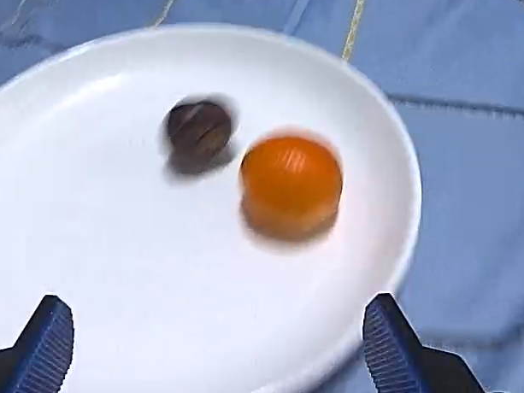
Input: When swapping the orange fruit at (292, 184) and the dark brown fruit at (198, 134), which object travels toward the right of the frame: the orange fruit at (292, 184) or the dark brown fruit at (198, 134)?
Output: the dark brown fruit
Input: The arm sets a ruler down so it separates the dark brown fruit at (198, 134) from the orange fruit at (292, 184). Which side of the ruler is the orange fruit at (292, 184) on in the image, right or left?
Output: right
